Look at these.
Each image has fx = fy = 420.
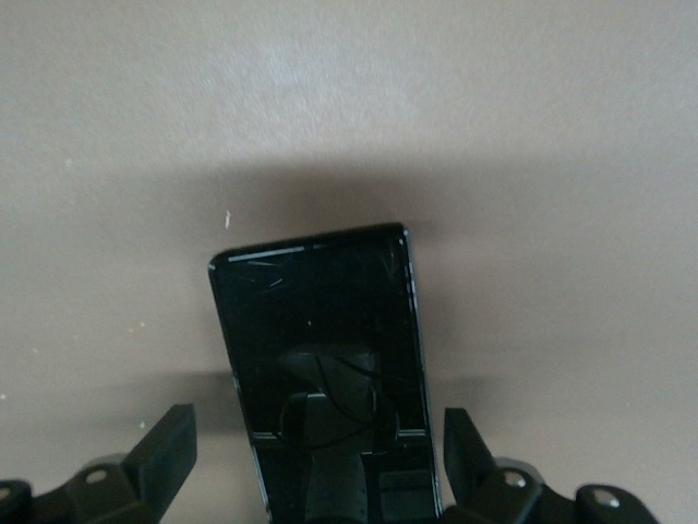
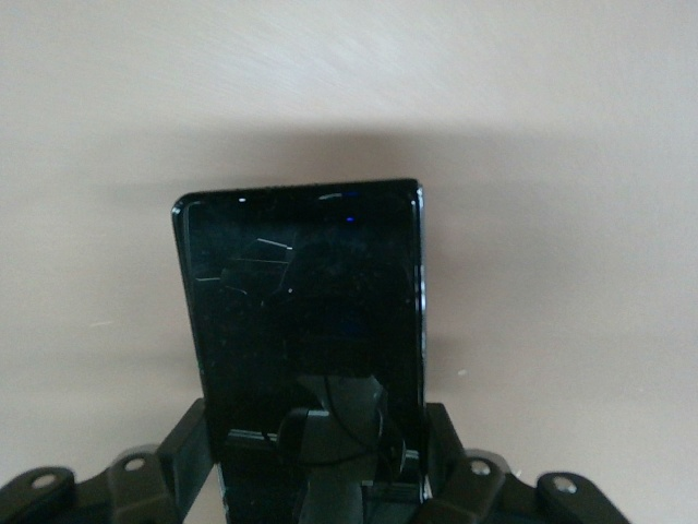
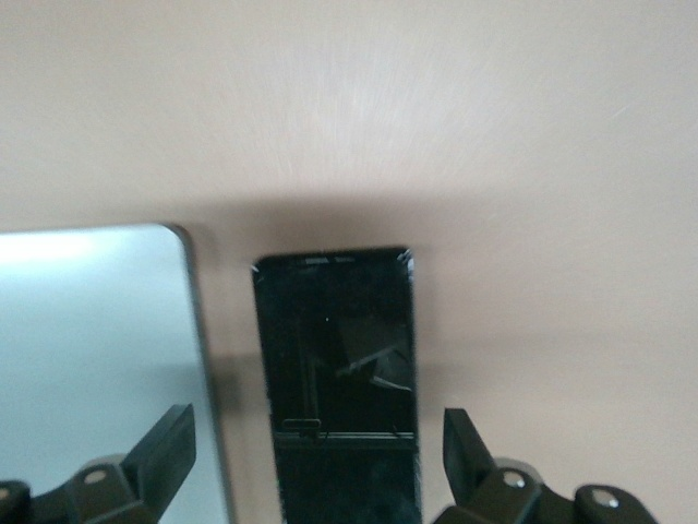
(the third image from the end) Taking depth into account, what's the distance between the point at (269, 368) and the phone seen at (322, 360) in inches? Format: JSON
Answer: {"estimate_in": 0.7}
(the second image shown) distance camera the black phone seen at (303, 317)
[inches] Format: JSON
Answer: {"estimate_in": 4.7}
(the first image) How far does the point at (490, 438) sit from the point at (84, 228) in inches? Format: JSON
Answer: {"estimate_in": 6.9}
